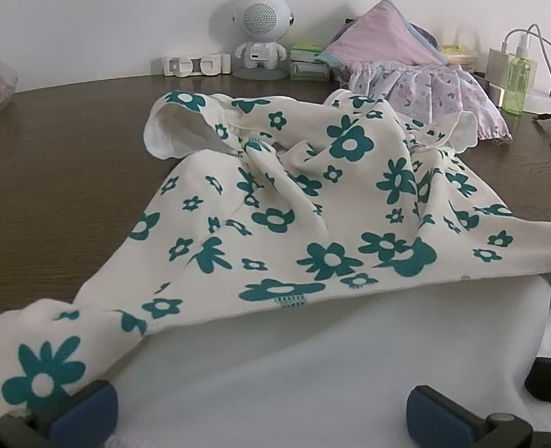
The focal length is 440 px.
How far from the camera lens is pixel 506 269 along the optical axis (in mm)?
194

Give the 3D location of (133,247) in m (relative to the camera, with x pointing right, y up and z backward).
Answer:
(-0.073, -0.011, -0.222)

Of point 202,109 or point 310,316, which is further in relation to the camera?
point 202,109

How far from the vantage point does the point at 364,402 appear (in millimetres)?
152

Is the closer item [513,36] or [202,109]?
[202,109]

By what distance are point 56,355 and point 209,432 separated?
58 millimetres

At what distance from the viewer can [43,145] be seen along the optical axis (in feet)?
1.32

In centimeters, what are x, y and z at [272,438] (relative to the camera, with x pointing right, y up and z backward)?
(-0.1, -7.2, -13.8)

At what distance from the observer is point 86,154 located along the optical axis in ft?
1.23

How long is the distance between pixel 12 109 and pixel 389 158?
540mm

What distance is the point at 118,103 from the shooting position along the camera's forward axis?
0.53 m

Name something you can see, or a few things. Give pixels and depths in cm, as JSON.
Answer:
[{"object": "green bottle", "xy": [518, 84], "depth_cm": 60.2}, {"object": "white robot-shaped speaker", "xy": [262, 33], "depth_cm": 61.2}]

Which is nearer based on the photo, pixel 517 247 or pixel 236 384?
pixel 236 384

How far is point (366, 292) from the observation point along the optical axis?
17.6 centimetres

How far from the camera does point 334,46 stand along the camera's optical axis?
573 millimetres

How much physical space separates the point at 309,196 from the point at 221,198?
63 millimetres

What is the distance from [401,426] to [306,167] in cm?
20.2

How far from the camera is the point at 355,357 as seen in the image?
16.7 centimetres
